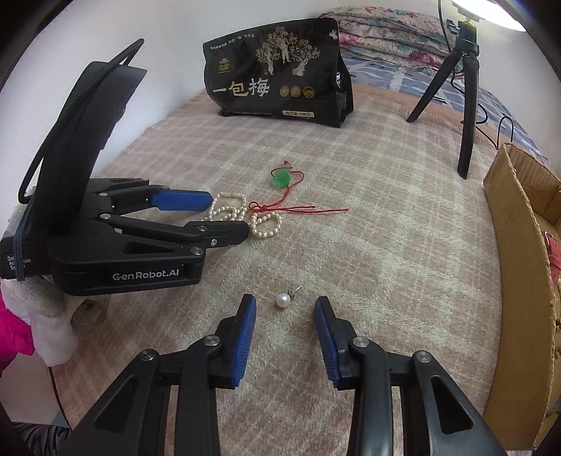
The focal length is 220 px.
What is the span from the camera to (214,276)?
15.0cm

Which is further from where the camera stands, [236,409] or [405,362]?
[236,409]

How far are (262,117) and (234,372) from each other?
0.328 metres

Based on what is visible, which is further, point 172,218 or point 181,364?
point 172,218

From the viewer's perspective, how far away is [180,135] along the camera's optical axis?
0.309 metres

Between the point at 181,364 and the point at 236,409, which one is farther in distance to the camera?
the point at 236,409

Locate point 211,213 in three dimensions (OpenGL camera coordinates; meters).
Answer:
(-0.063, 0.027, -0.185)

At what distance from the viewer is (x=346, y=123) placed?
0.246 m

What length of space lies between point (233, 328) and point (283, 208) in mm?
108

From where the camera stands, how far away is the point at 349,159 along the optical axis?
0.653ft

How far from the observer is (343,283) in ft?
0.431

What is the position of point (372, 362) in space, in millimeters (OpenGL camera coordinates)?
(32, -42, -63)

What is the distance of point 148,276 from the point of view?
8.5 cm

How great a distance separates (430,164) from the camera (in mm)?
184

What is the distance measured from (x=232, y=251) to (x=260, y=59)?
27.1 cm

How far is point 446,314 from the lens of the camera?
105 mm

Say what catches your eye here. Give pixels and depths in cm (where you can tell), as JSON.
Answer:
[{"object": "cardboard box", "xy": [519, 246]}, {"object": "pearl earring", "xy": [283, 300], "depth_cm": 13.0}, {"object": "bed", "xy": [386, 218], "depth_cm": 15.4}]
